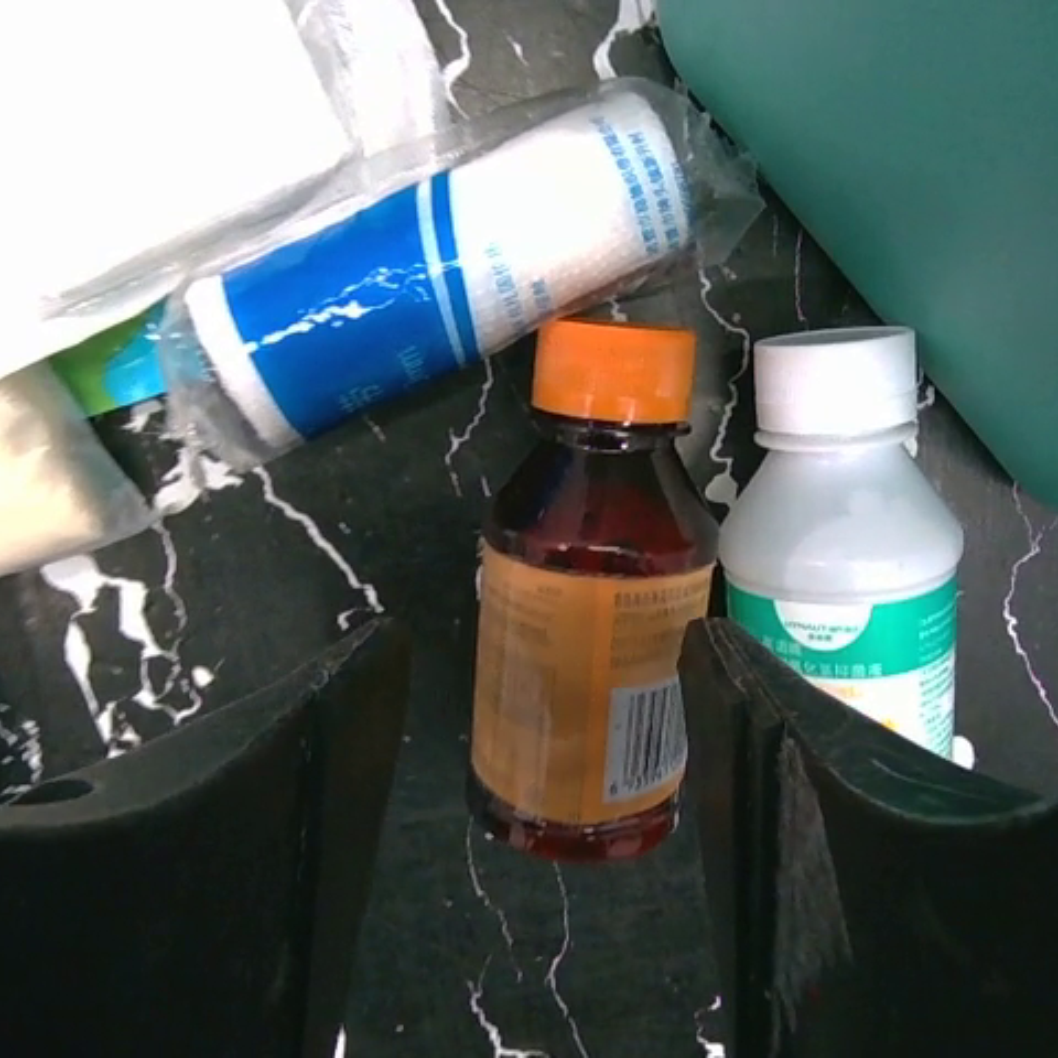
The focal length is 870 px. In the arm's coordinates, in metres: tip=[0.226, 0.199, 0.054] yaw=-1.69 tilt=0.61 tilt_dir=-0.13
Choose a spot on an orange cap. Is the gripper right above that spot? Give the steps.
Orange cap: at (613, 373)
Spot straight below the gripper: (545, 634)
Error right in the picture ≈ 0.012 m
Error up in the picture ≈ 0.044 m
Picture right, in the arm's axes = (cos(yaw), sin(yaw)) = (cos(-1.69), sin(-1.69)) = (-0.119, -0.993)
Picture up, in the arm's axes = (-sin(yaw), cos(yaw)) = (0.993, -0.119)
Move = error right · picture right + error up · picture up = 0.012 · (-0.119, -0.993) + 0.044 · (0.993, -0.119) = (0.042, -0.017) m
Target = tip + move = (0.226, 0.199) + (0.042, -0.017) = (0.268, 0.182) m
Distance to move = √(0.042² + (-0.017)²) = 0.045 m
Lined up (within 0.02 m)? 0.045 ≥ 0.02, so no
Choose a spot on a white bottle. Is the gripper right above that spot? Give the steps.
White bottle: at (843, 545)
Spot straight below the gripper: (545, 634)
Error right in the picture ≈ 0.052 m
Error up in the picture ≈ 0.014 m
Picture right, in the arm's axes = (cos(yaw), sin(yaw)) = (cos(-1.69), sin(-1.69)) = (-0.119, -0.993)
Picture up, in the arm's axes = (-sin(yaw), cos(yaw)) = (0.993, -0.119)
Move = error right · picture right + error up · picture up = 0.052 · (-0.119, -0.993) + 0.014 · (0.993, -0.119) = (0.008, -0.053) m
Target = tip + move = (0.226, 0.199) + (0.008, -0.053) = (0.234, 0.146) m
Distance to move = √(0.008² + (-0.053)²) = 0.054 m
Lined up (within 0.02 m)? 0.054 ≥ 0.02, so no
